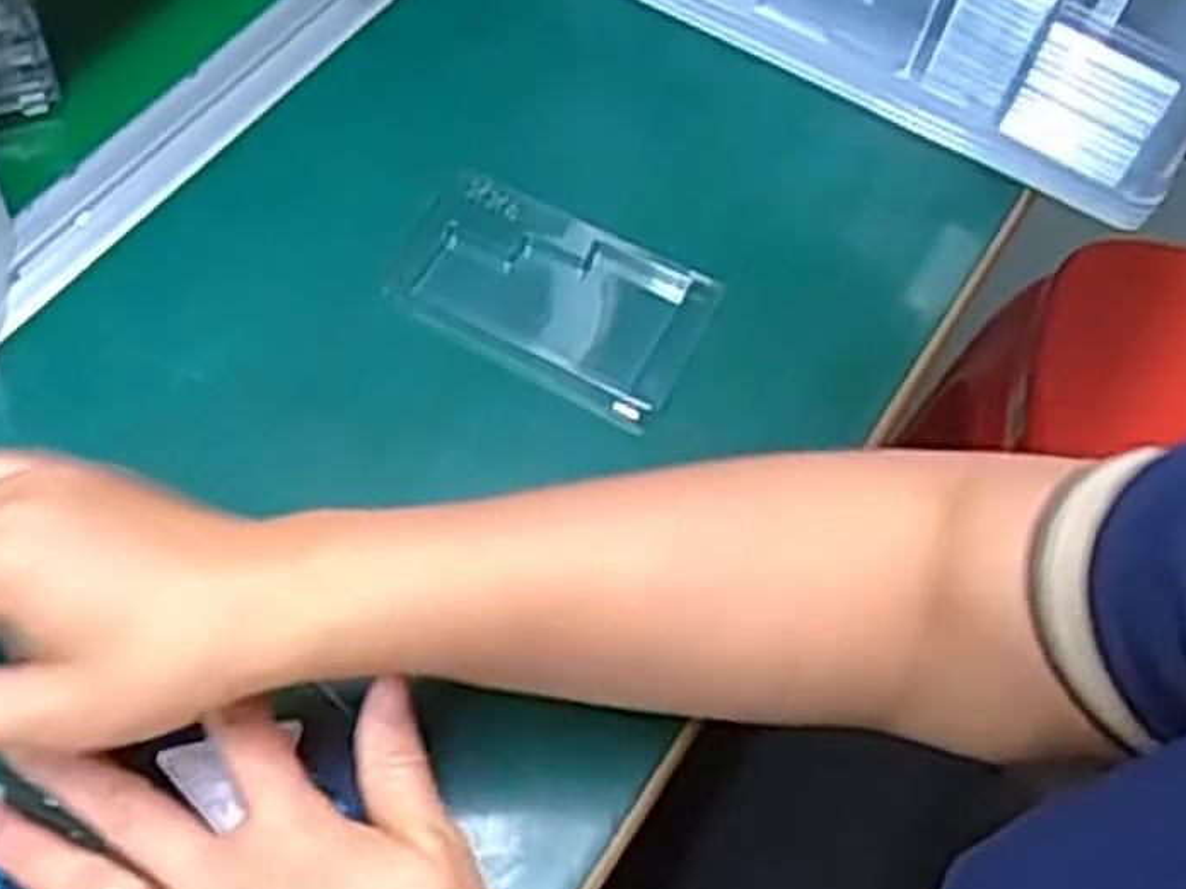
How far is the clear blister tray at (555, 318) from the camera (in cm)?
56.5
